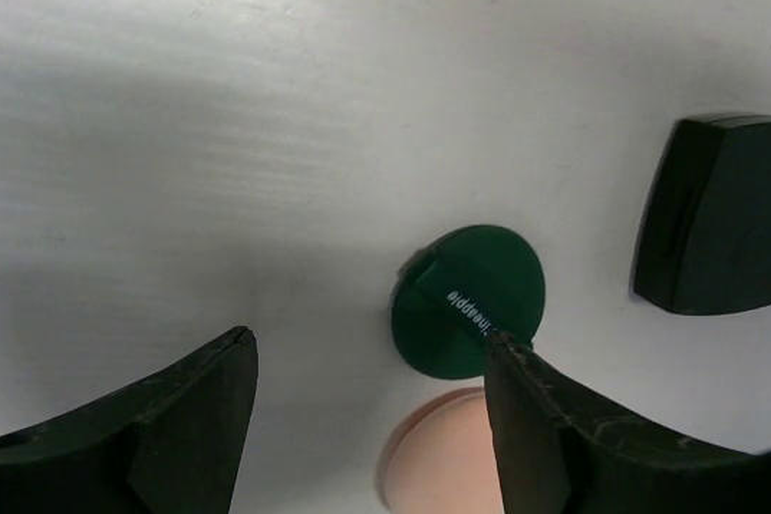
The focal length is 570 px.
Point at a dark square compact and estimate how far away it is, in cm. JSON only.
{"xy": [738, 213], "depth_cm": 17.9}
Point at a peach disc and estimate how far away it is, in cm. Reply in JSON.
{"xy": [450, 481], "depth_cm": 19.6}
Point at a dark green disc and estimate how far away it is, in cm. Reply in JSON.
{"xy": [468, 302], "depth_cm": 16.8}
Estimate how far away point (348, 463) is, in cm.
18.6
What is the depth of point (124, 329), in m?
0.141
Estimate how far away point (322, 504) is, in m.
0.189
